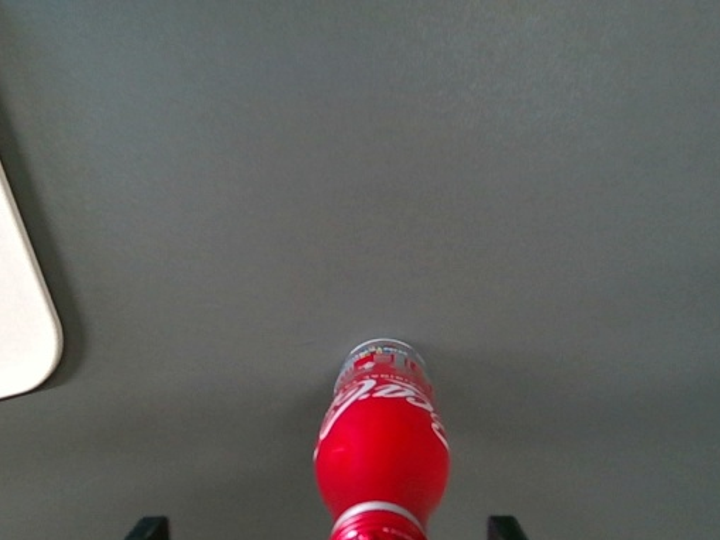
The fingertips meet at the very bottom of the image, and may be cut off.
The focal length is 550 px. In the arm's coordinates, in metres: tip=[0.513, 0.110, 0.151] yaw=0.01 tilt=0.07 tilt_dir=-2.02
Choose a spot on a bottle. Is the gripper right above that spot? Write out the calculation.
Bottle: at (381, 458)
Going straight down, the gripper lands at: (329, 489)
Offset right in the image: about 0.017 m
Offset up in the image: about 0.009 m
Image right, in the arm's axes = (cos(yaw), sin(yaw)) = (cos(0.01), sin(0.01)) = (1.000, 0.010)
Image up, in the arm's axes = (-sin(yaw), cos(yaw)) = (-0.010, 1.000)
Move = offset right * image right + offset up * image up = 0.017 * (1.000, 0.010) + 0.009 * (-0.010, 1.000) = (0.017, 0.009) m
Goal = tip + move = (0.513, 0.110) + (0.017, 0.009) = (0.530, 0.119) m
Length of the move = sqrt(0.017^2 + 0.009^2) = 0.019 m
Lined up (within 0.02 m)? 0.019 < 0.02, so yes
